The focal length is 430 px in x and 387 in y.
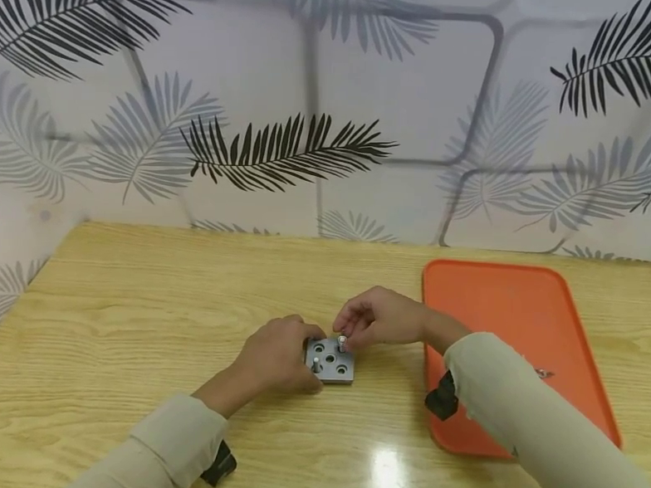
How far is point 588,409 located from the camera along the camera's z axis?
485 mm

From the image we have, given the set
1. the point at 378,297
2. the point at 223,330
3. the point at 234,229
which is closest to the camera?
the point at 378,297

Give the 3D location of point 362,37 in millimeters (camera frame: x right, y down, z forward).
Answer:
(37, -228, 423)

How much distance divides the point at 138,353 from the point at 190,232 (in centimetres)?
23.2

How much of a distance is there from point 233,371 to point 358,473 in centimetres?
18.6

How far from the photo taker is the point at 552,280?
61.5 centimetres

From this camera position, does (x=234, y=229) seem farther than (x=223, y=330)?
Yes

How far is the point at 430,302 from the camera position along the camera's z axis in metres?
0.610

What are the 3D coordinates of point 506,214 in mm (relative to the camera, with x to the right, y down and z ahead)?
(269, -48, 612)

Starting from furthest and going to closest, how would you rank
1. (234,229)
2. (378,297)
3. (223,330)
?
(234,229)
(223,330)
(378,297)

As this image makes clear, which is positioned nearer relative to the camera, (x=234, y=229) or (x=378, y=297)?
(x=378, y=297)

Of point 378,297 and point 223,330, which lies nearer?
point 378,297

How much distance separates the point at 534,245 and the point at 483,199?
0.145 metres

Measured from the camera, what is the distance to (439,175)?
0.557 metres

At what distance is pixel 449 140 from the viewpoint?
1.683 ft

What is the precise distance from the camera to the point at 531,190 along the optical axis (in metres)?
0.566

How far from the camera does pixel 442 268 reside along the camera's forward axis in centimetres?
64.3

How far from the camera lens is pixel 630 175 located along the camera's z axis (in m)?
0.496

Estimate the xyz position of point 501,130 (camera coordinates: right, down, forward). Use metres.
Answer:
(0.210, -0.151, 0.492)

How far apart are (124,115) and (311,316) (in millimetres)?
365

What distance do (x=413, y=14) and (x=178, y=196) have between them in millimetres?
422

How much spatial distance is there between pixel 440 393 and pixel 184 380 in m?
0.314

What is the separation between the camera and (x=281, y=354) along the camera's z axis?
0.451 metres
